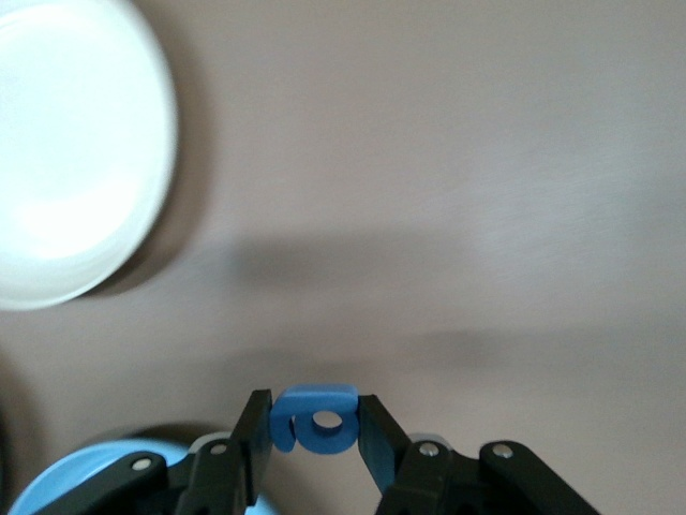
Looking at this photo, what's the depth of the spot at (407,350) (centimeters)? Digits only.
23.6
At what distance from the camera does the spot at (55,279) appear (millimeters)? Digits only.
252
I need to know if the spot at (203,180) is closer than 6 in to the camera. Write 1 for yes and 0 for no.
0
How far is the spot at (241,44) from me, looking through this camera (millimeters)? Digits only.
241
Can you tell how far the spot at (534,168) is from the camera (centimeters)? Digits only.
22.2
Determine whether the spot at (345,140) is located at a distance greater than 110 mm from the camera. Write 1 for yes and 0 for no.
1
